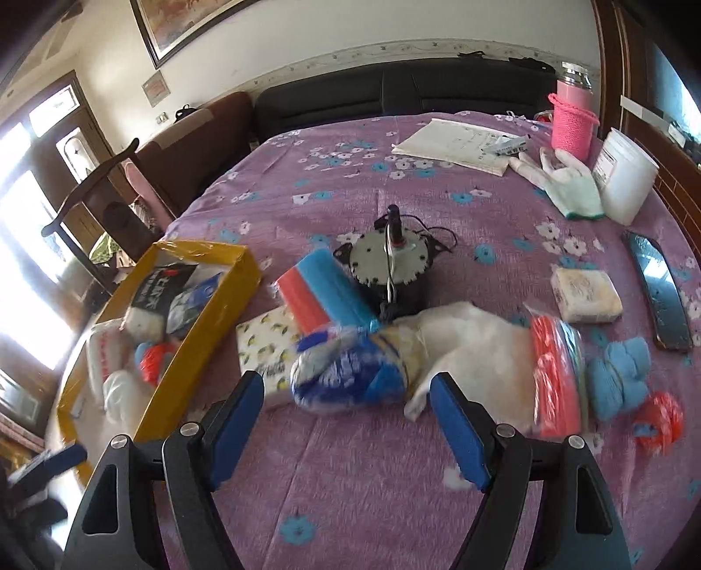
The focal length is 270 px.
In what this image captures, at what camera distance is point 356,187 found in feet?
1.120

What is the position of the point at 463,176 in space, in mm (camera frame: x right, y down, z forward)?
(159, -170, 312)

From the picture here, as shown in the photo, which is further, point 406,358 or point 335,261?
point 335,261

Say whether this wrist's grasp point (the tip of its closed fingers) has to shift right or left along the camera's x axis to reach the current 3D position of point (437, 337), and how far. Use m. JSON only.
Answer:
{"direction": "right", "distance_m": 0.061}

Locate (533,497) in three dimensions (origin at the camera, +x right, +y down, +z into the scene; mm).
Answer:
(119, 123, 105)

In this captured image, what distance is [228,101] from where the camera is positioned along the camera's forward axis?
1239mm

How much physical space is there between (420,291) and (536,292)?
4.31 inches

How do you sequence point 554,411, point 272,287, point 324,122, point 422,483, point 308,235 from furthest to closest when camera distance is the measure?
point 324,122 > point 308,235 > point 272,287 > point 422,483 > point 554,411

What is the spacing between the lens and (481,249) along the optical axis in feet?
0.760

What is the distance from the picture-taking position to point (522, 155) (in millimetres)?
298

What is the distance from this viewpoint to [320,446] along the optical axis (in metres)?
0.165

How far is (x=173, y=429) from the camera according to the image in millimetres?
186

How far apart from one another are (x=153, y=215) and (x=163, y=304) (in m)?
1.319

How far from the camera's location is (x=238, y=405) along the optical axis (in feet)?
0.278

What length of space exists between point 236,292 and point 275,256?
0.072 meters

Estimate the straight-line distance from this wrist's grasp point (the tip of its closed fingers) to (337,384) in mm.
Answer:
26

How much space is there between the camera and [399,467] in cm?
14.5

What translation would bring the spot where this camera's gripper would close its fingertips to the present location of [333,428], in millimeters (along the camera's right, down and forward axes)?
(-10, 50, 42)

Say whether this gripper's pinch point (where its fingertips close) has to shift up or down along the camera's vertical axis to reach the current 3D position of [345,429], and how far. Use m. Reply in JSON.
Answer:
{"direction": "down", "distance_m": 0.049}

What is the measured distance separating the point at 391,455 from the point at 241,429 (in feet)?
0.356

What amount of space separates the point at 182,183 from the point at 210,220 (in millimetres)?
1091

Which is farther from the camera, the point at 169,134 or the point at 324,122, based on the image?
the point at 324,122

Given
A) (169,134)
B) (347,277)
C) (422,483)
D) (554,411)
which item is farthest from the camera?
(169,134)

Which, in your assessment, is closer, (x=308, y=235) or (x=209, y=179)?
(x=308, y=235)

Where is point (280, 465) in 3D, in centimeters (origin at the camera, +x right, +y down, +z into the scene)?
(-4.6, 11.4, 16.0)

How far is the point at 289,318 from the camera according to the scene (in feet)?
0.675

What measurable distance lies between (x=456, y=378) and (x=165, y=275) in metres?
0.325
